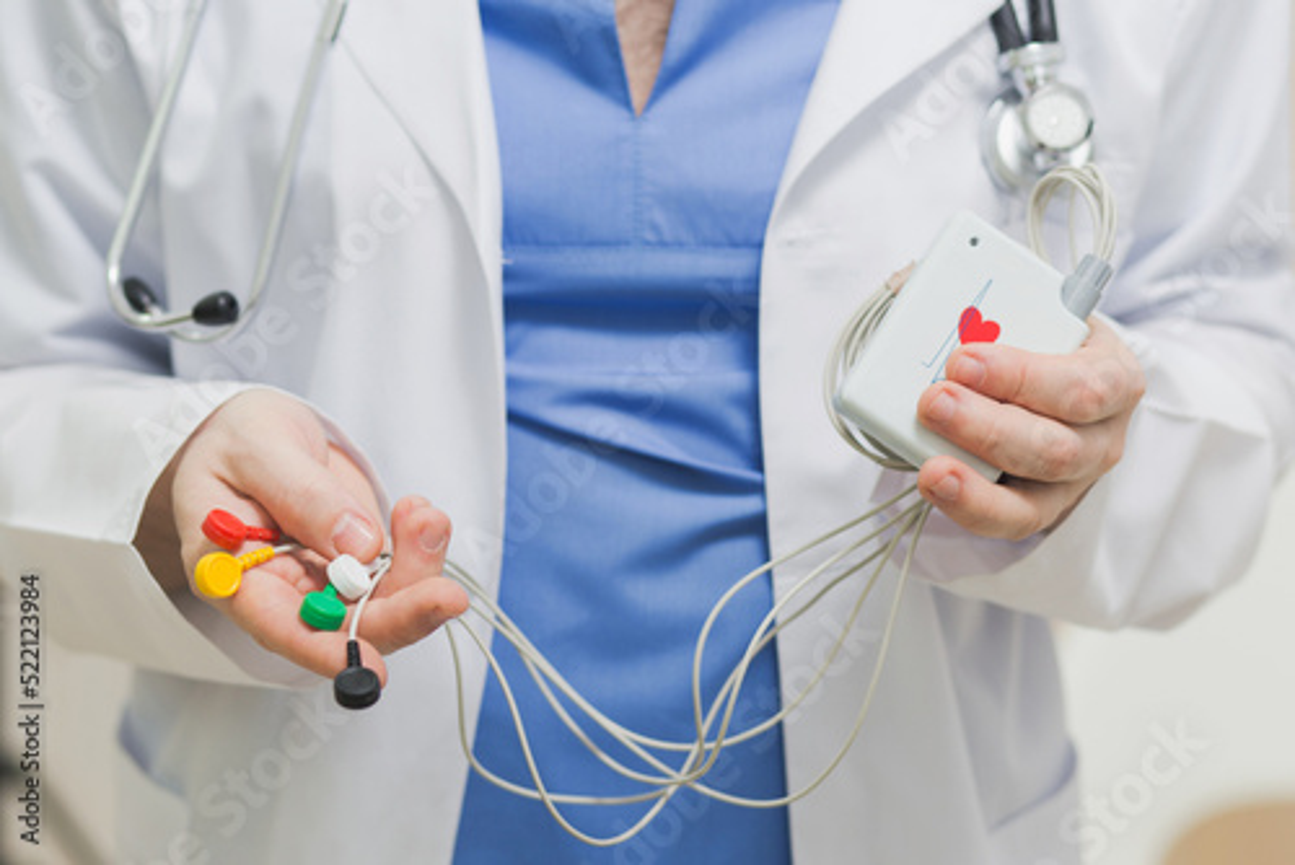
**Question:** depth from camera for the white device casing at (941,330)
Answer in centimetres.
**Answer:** I'd estimate 70.2 centimetres.

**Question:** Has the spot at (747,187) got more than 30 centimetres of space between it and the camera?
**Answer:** yes

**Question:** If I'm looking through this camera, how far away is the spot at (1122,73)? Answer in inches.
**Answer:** It's about 32.6 inches away.

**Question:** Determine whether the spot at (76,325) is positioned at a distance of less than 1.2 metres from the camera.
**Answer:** yes

